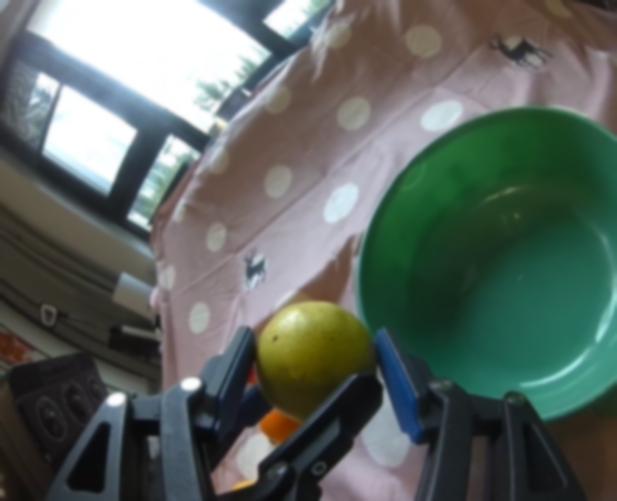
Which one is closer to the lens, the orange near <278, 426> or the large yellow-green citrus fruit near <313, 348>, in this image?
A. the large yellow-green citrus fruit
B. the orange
A
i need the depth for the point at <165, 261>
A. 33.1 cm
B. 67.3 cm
B
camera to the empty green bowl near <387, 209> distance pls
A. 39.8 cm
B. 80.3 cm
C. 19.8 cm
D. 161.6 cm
C
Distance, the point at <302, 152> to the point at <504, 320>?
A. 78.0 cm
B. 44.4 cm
B
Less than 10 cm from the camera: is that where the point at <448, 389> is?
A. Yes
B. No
A
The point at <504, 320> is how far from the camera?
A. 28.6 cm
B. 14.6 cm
B
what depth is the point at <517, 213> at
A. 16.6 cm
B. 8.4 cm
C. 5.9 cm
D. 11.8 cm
A
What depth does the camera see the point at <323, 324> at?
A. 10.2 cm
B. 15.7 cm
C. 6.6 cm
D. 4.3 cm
A
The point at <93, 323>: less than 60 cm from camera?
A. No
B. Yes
A
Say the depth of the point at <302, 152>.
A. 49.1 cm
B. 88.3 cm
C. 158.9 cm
A
